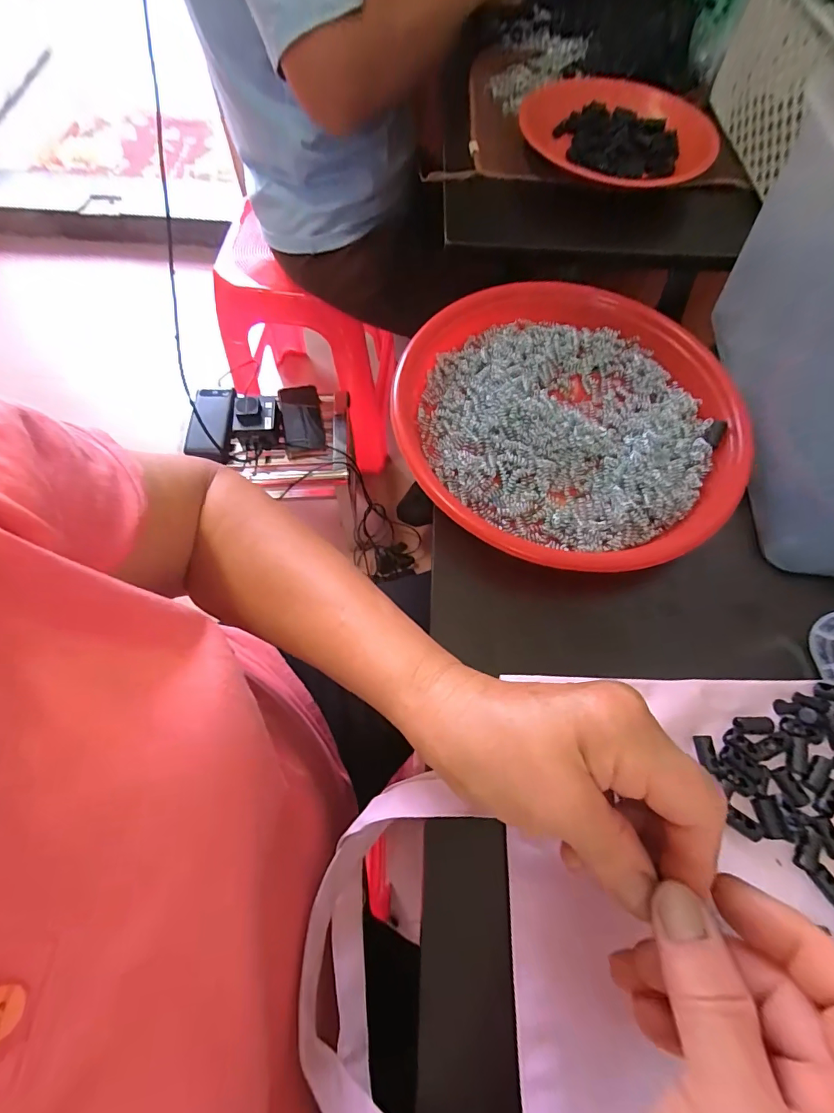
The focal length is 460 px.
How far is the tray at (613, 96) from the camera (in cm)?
47.5
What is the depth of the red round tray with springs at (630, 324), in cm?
32.2
